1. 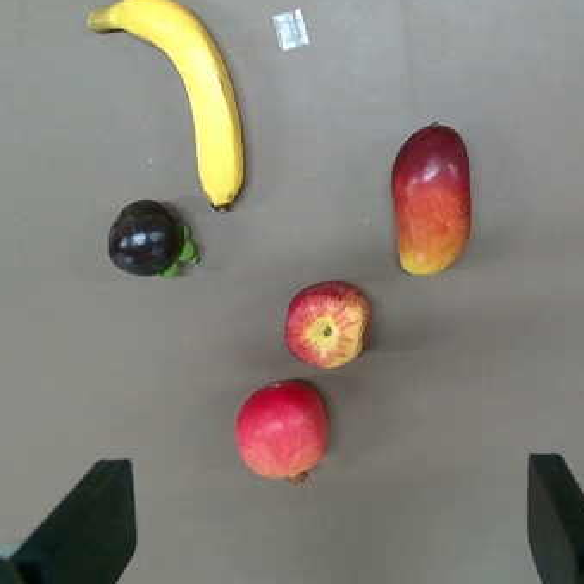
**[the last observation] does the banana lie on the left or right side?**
Left.

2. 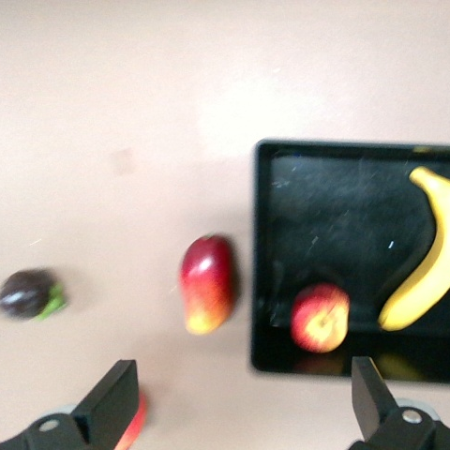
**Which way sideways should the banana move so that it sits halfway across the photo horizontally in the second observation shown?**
Left.

